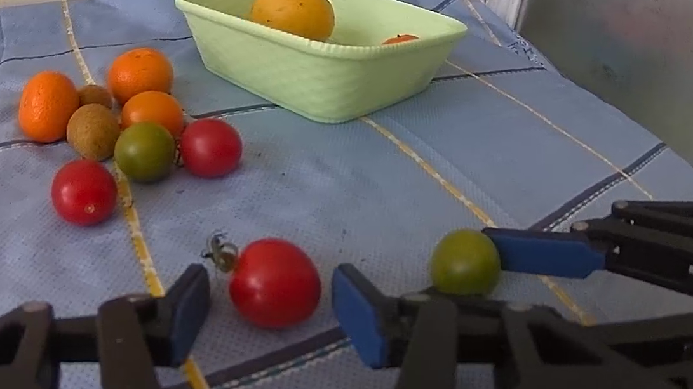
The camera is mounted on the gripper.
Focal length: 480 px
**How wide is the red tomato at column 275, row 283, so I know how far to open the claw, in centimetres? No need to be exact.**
About 3cm.

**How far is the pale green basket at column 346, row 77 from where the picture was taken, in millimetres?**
About 258mm.

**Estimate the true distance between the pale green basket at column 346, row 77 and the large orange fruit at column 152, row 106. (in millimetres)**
It comes to 106mm.

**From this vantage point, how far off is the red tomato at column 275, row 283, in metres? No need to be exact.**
0.14m, roughly.

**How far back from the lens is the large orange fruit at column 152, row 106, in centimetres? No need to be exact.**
Depth: 24cm.

